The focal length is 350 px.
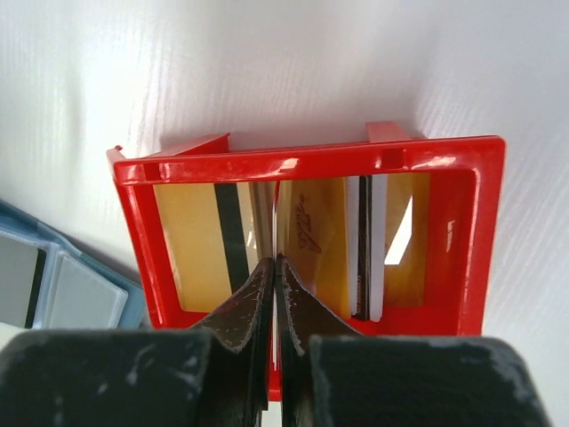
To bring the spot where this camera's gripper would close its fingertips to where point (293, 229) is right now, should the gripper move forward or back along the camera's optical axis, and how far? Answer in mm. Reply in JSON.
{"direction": "forward", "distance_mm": 30}

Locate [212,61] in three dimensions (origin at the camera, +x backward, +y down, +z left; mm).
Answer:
(-192, -86, 40)

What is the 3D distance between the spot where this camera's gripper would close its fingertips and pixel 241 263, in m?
0.052

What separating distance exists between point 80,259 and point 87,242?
1.3 cm

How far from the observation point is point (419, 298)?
0.205 meters

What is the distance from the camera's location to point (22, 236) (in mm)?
241

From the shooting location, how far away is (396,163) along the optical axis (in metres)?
0.114

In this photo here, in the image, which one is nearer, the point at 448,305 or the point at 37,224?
the point at 448,305

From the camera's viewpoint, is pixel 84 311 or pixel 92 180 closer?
pixel 92 180

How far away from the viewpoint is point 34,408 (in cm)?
2.9

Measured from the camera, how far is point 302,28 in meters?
0.178

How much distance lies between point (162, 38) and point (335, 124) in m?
0.107

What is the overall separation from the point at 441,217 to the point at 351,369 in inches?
5.91

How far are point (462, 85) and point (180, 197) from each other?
0.158 m

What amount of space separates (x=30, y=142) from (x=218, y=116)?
13.5 centimetres

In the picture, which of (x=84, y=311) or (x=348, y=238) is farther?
(x=84, y=311)

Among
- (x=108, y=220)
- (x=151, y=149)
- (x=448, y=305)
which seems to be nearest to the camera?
(x=448, y=305)

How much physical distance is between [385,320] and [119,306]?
0.187 meters

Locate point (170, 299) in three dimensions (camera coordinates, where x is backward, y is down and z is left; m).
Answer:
(-0.196, 0.047, 0.065)

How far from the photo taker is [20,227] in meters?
0.245

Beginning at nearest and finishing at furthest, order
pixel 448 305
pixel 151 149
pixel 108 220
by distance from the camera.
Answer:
pixel 448 305
pixel 151 149
pixel 108 220

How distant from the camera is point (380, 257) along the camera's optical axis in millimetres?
188

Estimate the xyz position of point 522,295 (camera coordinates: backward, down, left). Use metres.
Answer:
(-0.207, 0.048, -0.143)

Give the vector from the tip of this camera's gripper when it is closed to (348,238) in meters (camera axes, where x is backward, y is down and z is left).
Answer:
(-0.036, -0.008, -0.037)

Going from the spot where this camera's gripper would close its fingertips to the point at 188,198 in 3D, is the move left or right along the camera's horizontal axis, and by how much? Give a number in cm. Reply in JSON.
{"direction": "left", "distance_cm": 4.9}

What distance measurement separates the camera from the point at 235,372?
4.6cm

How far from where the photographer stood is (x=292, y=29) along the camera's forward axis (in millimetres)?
179
